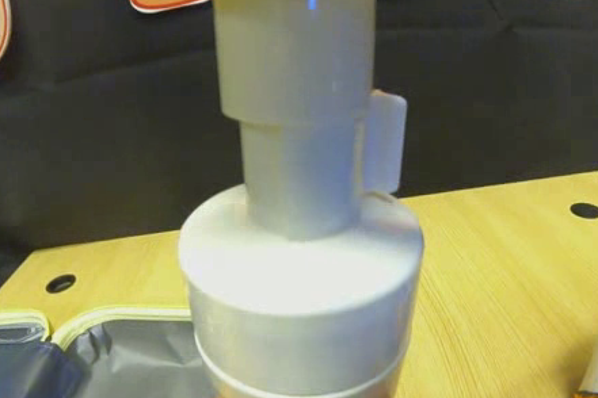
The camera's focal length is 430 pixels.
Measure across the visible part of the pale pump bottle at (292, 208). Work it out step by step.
Physical size ~ 4.5 cm
Opposite edges: (198, 208), (406, 208)
Apparent size = 406 - 198 = 208 px
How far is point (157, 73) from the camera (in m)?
0.538
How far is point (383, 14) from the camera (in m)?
0.517
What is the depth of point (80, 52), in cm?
49.6
